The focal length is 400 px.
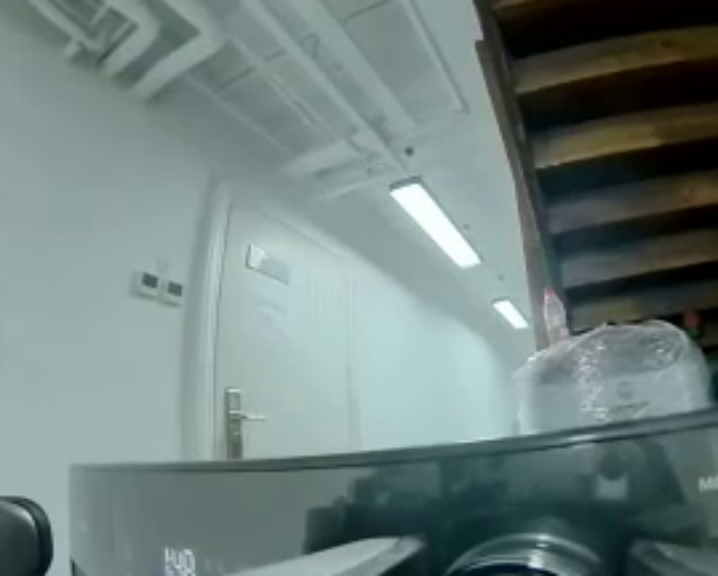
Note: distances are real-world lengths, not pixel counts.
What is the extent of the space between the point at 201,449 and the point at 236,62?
1.69 metres

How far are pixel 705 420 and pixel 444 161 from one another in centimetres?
263.2

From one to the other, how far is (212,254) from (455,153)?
1480mm

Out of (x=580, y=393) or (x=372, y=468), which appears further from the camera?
(x=580, y=393)

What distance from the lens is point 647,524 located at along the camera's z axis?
7.3cm

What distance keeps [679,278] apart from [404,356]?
2052 millimetres

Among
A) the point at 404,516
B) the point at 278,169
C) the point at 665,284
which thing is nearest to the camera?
the point at 404,516

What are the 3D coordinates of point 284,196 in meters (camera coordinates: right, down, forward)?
(-0.425, -0.510, 2.392)

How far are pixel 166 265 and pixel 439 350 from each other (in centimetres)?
248.2

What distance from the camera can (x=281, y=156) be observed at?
2432 mm

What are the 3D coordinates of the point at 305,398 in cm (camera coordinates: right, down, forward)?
(-29.4, 56.4, 214.5)

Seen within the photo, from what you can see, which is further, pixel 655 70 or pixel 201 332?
pixel 201 332

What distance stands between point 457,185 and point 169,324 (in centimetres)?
194.5

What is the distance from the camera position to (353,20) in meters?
1.73

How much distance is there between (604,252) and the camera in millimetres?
1522

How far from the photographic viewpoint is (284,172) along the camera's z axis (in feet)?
7.78

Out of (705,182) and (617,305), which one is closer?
(705,182)

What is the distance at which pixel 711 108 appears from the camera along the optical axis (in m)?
1.03

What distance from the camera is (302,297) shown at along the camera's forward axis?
233.9 centimetres

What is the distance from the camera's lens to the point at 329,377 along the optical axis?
2.35 metres

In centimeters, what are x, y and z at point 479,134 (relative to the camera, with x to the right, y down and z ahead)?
(65.1, -92.3, 229.0)

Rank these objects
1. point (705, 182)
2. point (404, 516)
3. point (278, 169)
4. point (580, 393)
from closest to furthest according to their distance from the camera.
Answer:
point (404, 516) → point (580, 393) → point (705, 182) → point (278, 169)

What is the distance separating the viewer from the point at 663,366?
2.437 ft
